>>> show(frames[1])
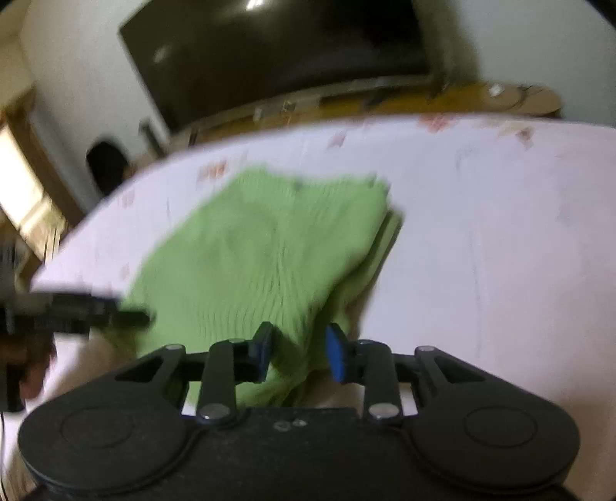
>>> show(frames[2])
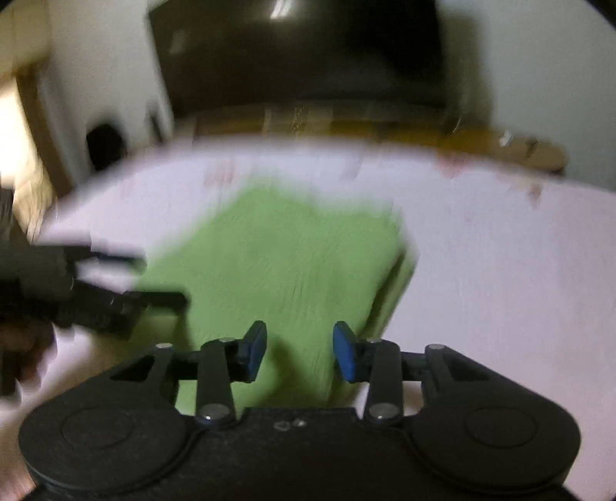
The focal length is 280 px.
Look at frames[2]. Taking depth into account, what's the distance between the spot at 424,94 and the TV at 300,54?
42.7 cm
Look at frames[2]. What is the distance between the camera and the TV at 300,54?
78.8 cm
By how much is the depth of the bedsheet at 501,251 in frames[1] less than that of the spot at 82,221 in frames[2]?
25.0 cm
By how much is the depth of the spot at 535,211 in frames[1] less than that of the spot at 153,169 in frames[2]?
37.1 cm
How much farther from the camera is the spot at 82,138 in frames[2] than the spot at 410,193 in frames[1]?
174.8 cm
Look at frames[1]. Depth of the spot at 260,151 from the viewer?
50.1 cm
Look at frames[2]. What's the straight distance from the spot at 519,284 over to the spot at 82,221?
72.6 cm
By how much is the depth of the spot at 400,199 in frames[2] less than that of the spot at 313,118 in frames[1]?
44.4 cm
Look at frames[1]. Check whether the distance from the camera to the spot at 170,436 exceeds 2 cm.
yep
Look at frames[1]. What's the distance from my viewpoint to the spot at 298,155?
44.5 cm
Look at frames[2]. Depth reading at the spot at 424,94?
73.0 cm
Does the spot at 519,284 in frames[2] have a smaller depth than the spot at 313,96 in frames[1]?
yep
